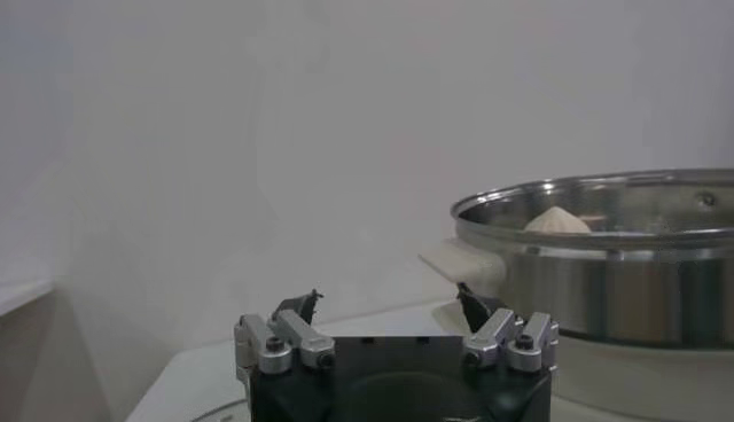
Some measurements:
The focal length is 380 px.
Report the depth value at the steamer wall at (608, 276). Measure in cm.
23.0 cm

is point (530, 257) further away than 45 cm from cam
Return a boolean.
False

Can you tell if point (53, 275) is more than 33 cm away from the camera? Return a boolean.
True

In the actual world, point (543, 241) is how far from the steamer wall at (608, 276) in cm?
4.3 cm

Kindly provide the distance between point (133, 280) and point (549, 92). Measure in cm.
80.1 cm

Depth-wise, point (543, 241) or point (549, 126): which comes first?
Point (543, 241)

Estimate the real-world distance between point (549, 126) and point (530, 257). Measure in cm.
51.7 cm

